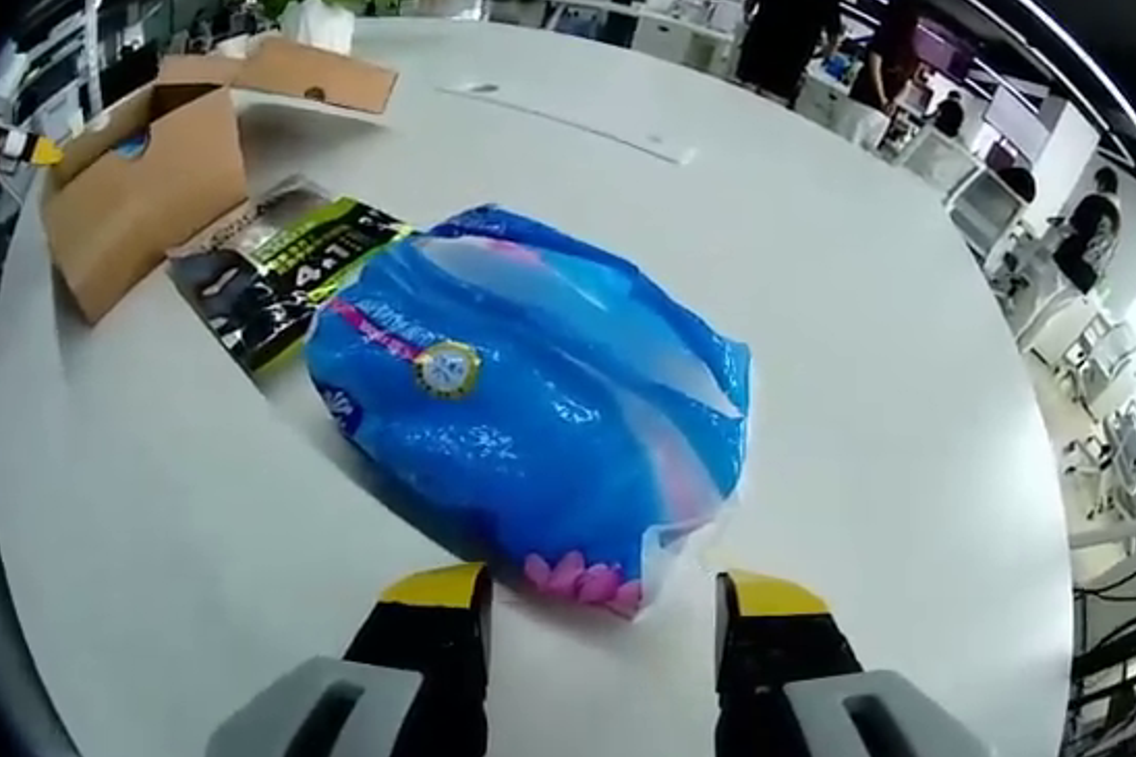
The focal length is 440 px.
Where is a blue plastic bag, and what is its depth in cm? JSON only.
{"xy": [496, 359], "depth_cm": 11.5}
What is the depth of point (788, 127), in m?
0.612
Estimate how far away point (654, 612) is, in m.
0.126
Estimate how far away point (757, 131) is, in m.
0.523
